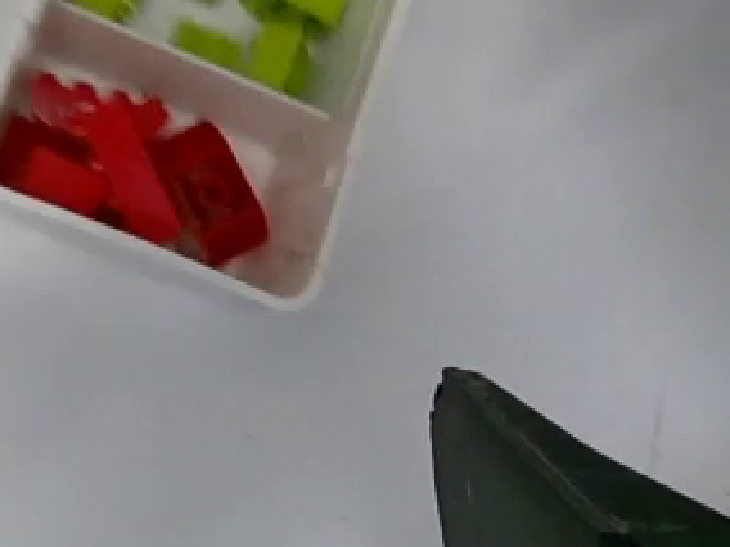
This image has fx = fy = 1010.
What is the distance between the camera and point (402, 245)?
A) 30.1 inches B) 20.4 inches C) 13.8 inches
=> B)
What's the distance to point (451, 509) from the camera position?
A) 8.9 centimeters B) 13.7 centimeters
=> B)
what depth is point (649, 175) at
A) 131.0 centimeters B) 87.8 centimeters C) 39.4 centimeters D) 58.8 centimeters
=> D)
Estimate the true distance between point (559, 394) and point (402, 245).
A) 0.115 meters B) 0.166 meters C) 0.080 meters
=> A)
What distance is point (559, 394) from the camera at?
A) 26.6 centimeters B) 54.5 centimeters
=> B)
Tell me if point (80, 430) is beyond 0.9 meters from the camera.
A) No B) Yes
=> A)
